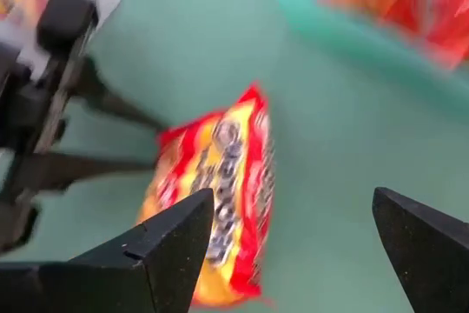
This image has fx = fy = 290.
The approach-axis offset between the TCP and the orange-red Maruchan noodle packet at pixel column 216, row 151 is 6.6 centimeters.
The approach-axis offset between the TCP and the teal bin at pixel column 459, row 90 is 6.9 centimeters.
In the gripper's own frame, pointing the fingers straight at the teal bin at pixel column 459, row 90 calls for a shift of 9.6 centimeters to the right and 3.4 centimeters up.
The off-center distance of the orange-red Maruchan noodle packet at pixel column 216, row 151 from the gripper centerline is 4.5 centimeters to the left.
